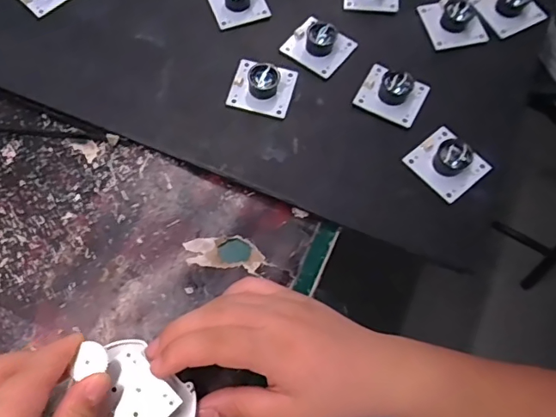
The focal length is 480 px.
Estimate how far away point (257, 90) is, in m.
0.342
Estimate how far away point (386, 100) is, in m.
0.337
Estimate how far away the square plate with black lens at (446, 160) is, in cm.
32.7
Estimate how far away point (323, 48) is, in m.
0.356
